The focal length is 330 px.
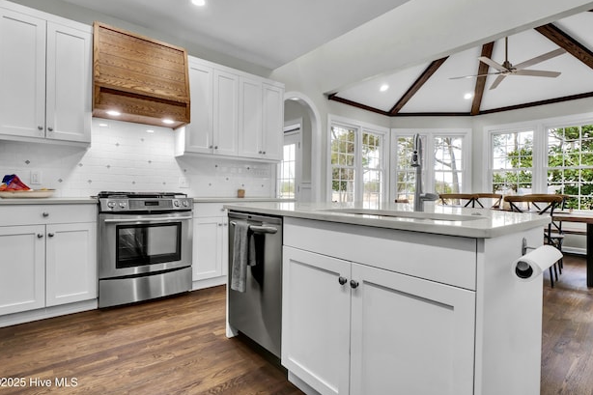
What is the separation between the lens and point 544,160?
569 centimetres

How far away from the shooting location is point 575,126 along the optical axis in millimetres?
5384

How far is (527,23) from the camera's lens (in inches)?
116

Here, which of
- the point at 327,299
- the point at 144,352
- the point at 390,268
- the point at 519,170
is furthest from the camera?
the point at 519,170

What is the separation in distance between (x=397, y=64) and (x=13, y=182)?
4.06 metres

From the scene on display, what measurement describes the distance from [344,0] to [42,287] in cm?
334

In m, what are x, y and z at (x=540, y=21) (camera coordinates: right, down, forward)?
(2.19, -1.58, 2.90)

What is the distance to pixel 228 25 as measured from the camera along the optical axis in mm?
3279

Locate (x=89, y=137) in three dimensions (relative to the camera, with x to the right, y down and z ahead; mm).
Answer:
(-1800, -521, 2862)

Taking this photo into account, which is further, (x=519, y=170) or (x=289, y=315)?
(x=519, y=170)

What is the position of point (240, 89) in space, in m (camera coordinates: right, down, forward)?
(-0.64, -1.26, 3.80)

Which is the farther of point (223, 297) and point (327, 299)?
point (223, 297)

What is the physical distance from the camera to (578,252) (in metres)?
5.31

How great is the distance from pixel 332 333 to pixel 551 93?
6246 mm

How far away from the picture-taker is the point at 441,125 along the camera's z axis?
6691mm

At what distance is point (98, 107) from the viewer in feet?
9.28

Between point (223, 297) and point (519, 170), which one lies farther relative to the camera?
point (519, 170)

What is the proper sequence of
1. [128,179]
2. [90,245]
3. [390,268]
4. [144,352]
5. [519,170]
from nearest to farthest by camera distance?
[390,268], [144,352], [90,245], [128,179], [519,170]

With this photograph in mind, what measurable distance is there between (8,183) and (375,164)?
560 cm

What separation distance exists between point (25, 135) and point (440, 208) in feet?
10.1

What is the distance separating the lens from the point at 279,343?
176 centimetres

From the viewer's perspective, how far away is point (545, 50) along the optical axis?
4.71 meters

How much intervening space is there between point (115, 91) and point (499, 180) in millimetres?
6513
